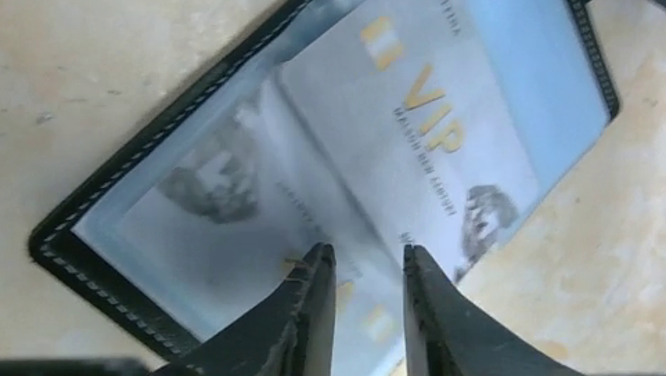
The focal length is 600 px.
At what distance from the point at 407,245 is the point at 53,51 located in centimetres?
9.6

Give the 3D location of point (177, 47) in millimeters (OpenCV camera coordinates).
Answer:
(-34, -31, 134)

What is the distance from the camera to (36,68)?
12.2cm

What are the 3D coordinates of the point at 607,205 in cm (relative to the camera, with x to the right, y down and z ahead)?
(10.6, 0.7, 22.6)

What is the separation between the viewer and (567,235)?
0.716 ft

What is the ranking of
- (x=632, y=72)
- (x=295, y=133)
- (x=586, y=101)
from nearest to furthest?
(x=295, y=133) → (x=586, y=101) → (x=632, y=72)

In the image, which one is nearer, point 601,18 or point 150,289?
point 150,289

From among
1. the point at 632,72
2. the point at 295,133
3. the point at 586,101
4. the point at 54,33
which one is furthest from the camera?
the point at 632,72

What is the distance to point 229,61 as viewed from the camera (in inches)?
5.41

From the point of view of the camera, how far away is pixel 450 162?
0.167 metres

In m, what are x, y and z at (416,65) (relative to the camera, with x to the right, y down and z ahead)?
(0.022, -0.032, 0.154)

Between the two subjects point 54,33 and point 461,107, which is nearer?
point 54,33

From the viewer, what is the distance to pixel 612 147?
0.218 meters

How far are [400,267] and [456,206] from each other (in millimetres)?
24

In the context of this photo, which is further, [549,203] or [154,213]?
[549,203]

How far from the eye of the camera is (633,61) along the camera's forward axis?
0.211 metres

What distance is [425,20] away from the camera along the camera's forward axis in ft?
0.501

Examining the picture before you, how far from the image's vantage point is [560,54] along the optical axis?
17.9 centimetres

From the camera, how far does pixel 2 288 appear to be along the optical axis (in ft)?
0.426

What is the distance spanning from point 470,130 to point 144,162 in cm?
8.7

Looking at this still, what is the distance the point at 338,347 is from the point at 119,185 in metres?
0.071

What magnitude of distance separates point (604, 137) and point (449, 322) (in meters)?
0.151

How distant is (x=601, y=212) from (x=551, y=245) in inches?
1.11
